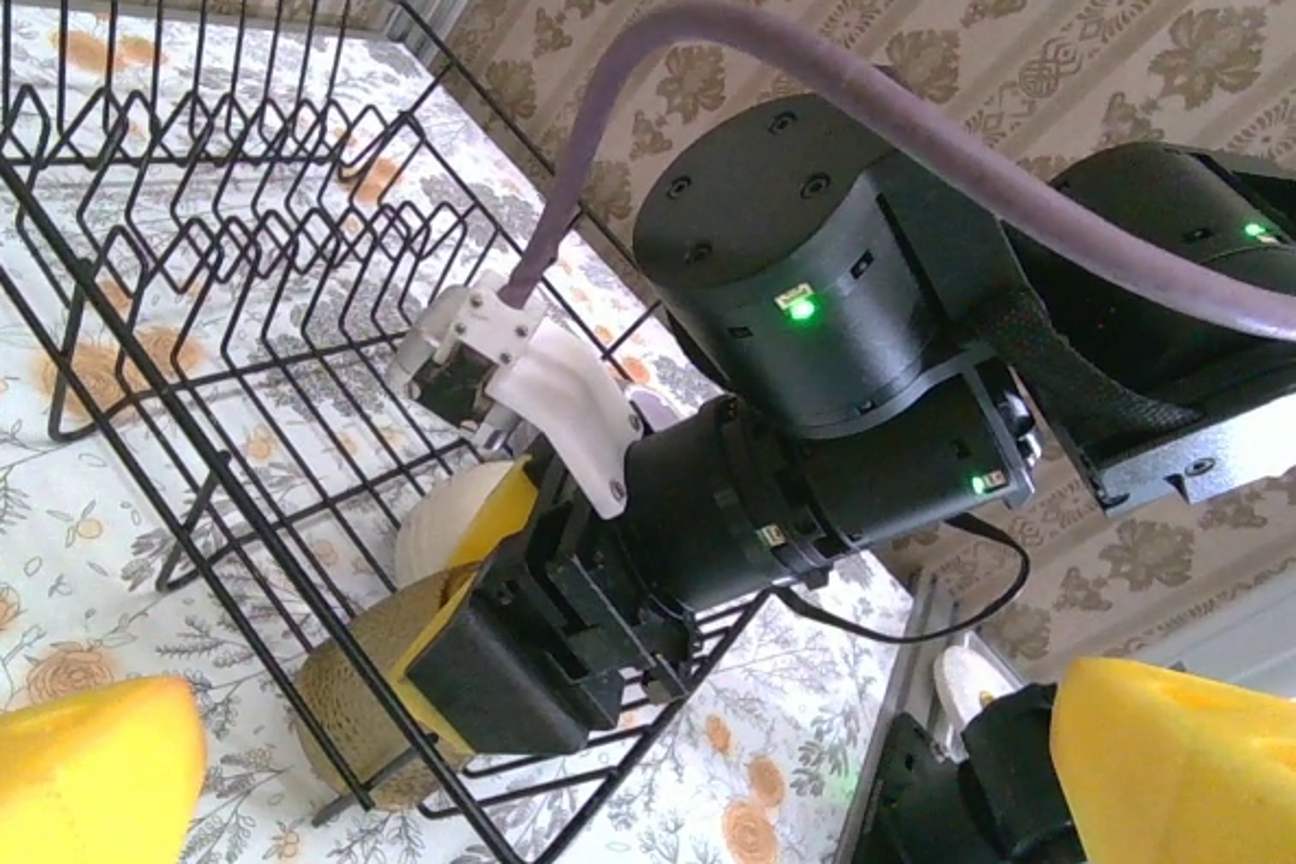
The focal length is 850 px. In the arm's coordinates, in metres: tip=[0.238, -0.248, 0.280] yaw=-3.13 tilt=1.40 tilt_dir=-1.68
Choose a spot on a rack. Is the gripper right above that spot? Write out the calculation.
Rack: pixel (164, 293)
Where the gripper would land: below the image
Offset right in the image ≈ -0.110 m
Offset up in the image ≈ 0.330 m
Image right, in the arm's axes = (cos(yaw), sin(yaw)) = (cos(-3.13), sin(-3.13)) = (-1.000, -0.012)
Image up, in the arm's axes = (-sin(yaw), cos(yaw)) = (0.012, -1.000)
Move = offset right × image right + offset up × image up = -0.110 × (-1.000, -0.012) + 0.330 × (0.012, -1.000) = (0.114, -0.329) m
New position = tip + move = (0.238, -0.248) + (0.114, -0.329) = (0.352, -0.577) m
Distance to move = √(0.114² + (-0.329)²) = 0.348 m
Lined up (within 0.02 m)? 0.348 ≥ 0.02, so no
